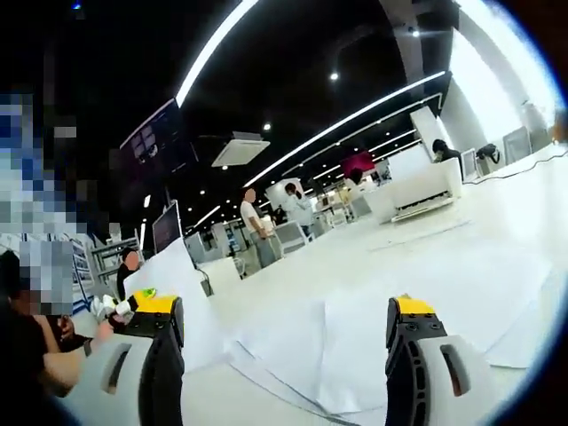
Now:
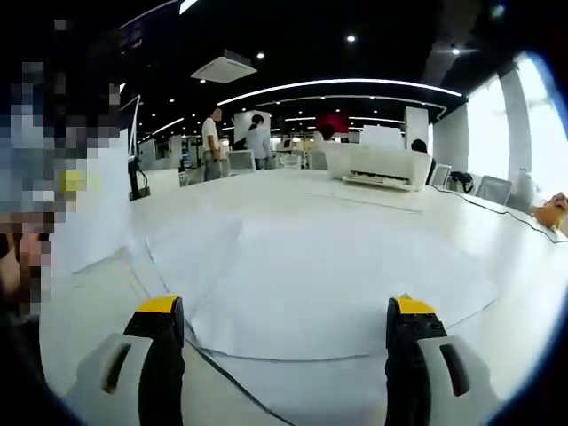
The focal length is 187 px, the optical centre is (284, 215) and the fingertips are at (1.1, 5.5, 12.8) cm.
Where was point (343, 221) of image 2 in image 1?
[408, 269]
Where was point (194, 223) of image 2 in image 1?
[278, 314]
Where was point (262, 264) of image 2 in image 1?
[356, 335]
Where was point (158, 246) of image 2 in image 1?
[253, 343]
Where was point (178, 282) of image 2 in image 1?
[288, 370]
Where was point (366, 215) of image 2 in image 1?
[426, 252]
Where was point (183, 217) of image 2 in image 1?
[264, 311]
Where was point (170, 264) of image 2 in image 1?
[273, 355]
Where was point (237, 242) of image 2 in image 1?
[326, 320]
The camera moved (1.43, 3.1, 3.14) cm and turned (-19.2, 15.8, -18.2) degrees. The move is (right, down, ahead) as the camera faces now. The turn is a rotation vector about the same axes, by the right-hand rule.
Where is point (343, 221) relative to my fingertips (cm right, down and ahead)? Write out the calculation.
Match in image 1: (408, 269)
Lens distortion: too large to triangulate
Depth: about 28.2 cm
Right of the camera: about 9.1 cm
Down from the camera: about 0.9 cm
Offset = (right, down, depth) - fingertips = (9.1, 0.9, 28.2) - (1.1, 5.5, 12.8) = (8.0, -4.6, 15.4) cm
Between the fingers? no
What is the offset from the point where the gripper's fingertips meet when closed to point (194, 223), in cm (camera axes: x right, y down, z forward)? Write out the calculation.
Match in image 1: (278, 314)
Lens distortion: too large to triangulate
Depth: about 27.3 cm
Right of the camera: about -14.3 cm
Down from the camera: about 1.2 cm
Offset = (right, down, depth) - fingertips = (-14.3, 1.2, 27.3) - (1.1, 5.5, 12.8) = (-15.4, -4.3, 14.5) cm
Between the fingers? no
